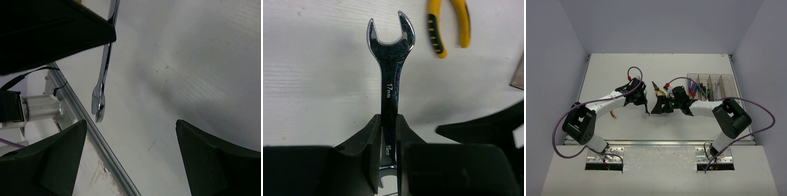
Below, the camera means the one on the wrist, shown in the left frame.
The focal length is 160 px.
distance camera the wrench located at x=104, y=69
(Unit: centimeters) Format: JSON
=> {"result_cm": 17.4}
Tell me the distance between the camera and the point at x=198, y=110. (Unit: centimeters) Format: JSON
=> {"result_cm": 17.0}
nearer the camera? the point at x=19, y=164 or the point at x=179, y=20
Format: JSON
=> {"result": "point at x=19, y=164"}
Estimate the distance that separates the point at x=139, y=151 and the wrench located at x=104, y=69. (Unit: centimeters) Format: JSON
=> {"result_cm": 13.6}
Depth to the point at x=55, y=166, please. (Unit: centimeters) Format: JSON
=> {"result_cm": 8.9}
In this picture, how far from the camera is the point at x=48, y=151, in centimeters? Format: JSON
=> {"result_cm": 8.3}
